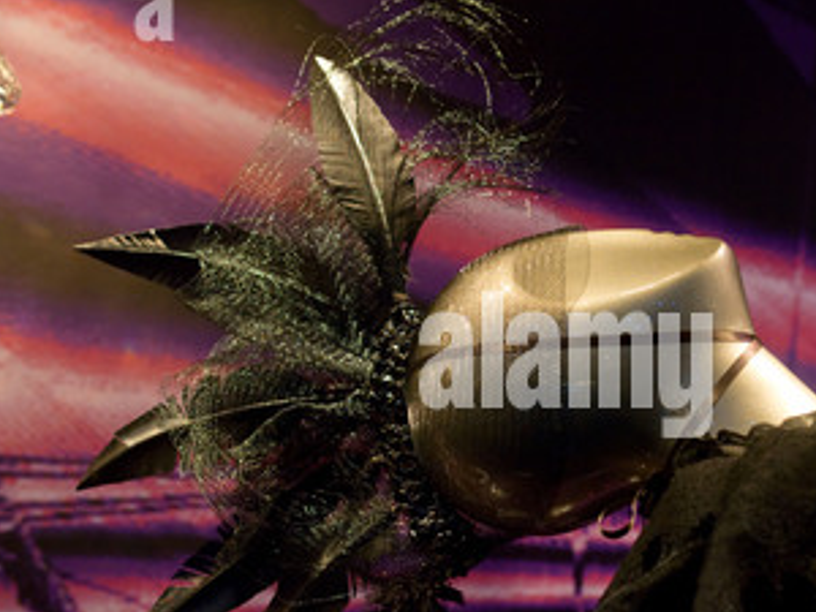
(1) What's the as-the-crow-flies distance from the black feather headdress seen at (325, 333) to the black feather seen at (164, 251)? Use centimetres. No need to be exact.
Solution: 14 cm.
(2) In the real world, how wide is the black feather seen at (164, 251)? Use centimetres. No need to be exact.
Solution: 4 cm.
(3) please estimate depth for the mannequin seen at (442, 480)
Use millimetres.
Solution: 837 mm.
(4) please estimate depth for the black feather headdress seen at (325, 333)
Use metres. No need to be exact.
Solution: 0.87 m.
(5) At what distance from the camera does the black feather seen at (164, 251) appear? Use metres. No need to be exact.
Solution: 0.90 m.
